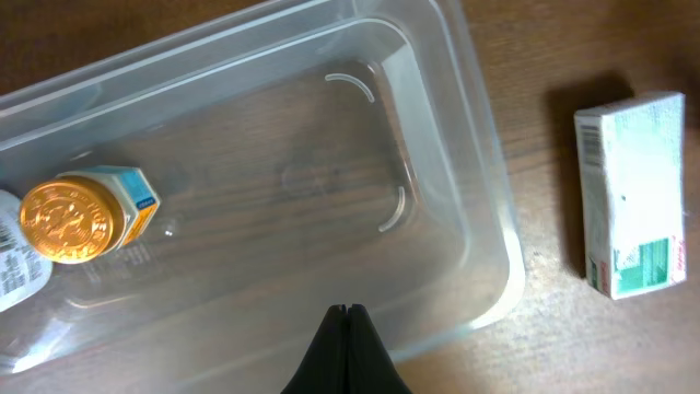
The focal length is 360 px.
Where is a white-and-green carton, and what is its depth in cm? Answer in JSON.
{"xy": [628, 130], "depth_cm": 19.9}
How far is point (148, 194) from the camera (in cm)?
19.8
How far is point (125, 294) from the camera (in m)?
0.222
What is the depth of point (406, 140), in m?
0.219
